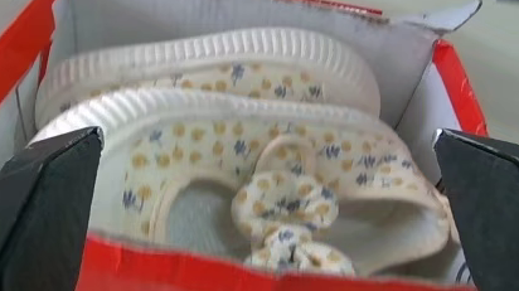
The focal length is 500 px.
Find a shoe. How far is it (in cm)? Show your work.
Pixel: (285, 63)
Endpoints: (43, 81), (370, 70)
Span in the image = √((370 - 43)² + (81 - 70)²) = 327 px
True span ≈ 15.1 cm
Depth = focal length × true span / span in the image = 500 × 15.1 / 327 = 23.1 cm
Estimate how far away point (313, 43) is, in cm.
22.9
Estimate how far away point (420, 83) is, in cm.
25.3
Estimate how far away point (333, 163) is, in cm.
19.8
